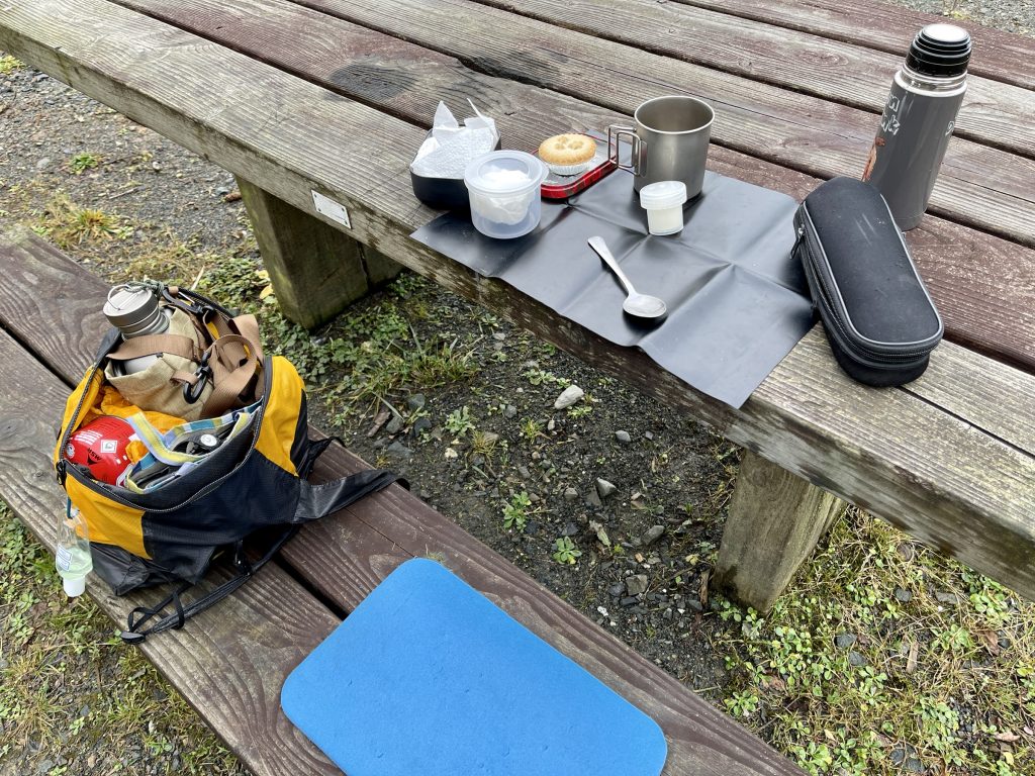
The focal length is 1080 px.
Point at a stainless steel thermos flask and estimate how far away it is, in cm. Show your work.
Position in the image: (918, 121)
Edge pixels: (896, 222), (947, 24)
Size in the image = sqrt((947 - 896)**2 + (222 - 24)**2) = 204 px
Actual size ~ 19.4 cm
Distance = focal length * actual size / size in the image = 1080 * 19.4 / 204 = 102.7 cm
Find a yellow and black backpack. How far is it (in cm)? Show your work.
Position in the image: (212, 483)
Edge pixels: (125, 639), (256, 325)
Size in the image = sqrt((256 - 125)**2 + (639 - 325)**2) = 340 px
Actual size ~ 36.0 cm
Distance = focal length * actual size / size in the image = 1080 * 36.0 / 340 = 114.4 cm
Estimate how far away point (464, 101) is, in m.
1.385
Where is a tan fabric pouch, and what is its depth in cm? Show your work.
Position in the image: (164, 373)
Edge pixels: (145, 408), (192, 323)
Size in the image = sqrt((192 - 145)**2 + (408 - 323)**2) = 97 px
Actual size ~ 10.7 cm
Distance = focal length * actual size / size in the image = 1080 * 10.7 / 97 = 119.1 cm
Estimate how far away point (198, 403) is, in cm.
119.2
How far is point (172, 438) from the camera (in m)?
1.149
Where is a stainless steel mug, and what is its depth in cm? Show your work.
Position in the image: (666, 141)
Edge pixels: (617, 165), (715, 119)
Size in the image = sqrt((715 - 617)**2 + (165 - 119)**2) = 108 px
Actual size ~ 11.4 cm
Distance = focal length * actual size / size in the image = 1080 * 11.4 / 108 = 114.0 cm
